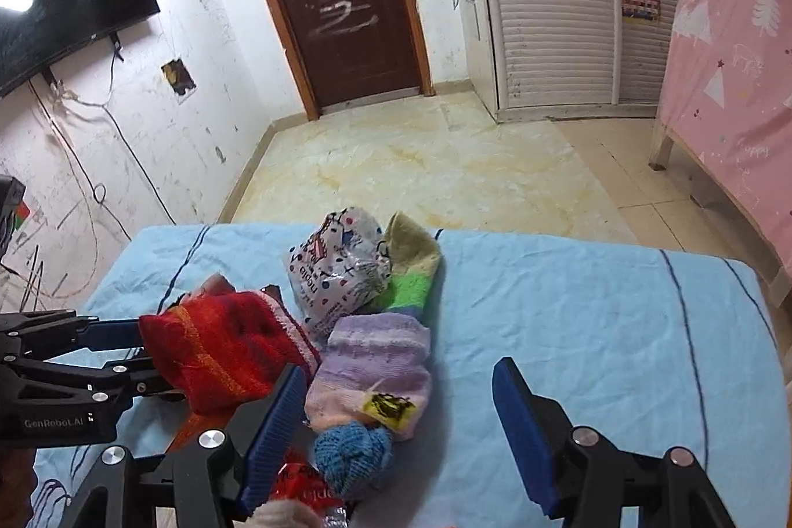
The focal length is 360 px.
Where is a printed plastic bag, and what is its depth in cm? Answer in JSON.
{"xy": [340, 267], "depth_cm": 18.9}
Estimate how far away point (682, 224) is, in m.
1.101
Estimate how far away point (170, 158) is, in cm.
123.2
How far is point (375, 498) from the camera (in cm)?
13.6
